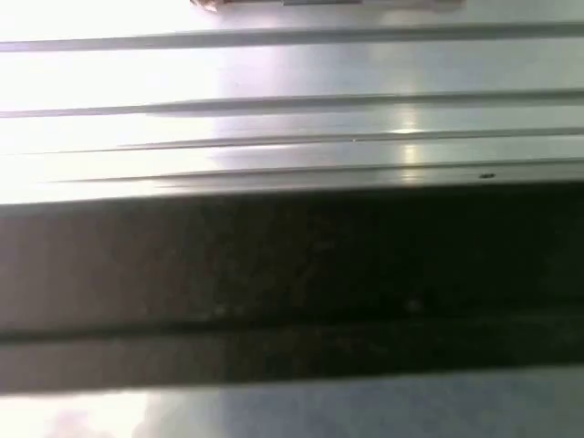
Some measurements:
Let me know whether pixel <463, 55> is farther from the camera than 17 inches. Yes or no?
No.
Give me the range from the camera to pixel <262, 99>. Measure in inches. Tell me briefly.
7.9 inches, roughly.
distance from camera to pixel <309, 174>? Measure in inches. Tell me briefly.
Maybe 8.0 inches.
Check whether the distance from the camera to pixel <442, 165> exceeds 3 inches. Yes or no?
Yes.
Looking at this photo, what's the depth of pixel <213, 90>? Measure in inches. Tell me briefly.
About 7.9 inches.
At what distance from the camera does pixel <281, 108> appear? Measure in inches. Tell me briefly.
Approximately 7.9 inches.
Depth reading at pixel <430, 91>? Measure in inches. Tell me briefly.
The depth is 7.9 inches.
